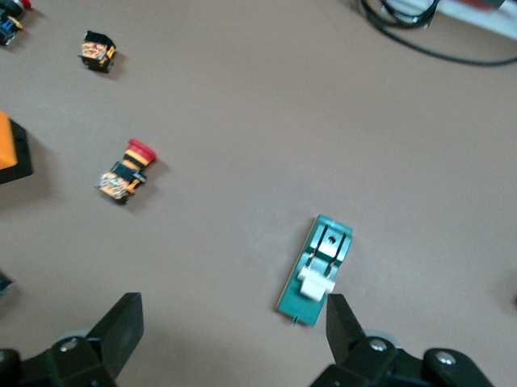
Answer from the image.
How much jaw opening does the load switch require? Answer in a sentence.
I'd say 5.0 cm.
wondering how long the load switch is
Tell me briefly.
About 11.9 cm.
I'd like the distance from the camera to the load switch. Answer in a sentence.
I'd estimate 34.2 cm.
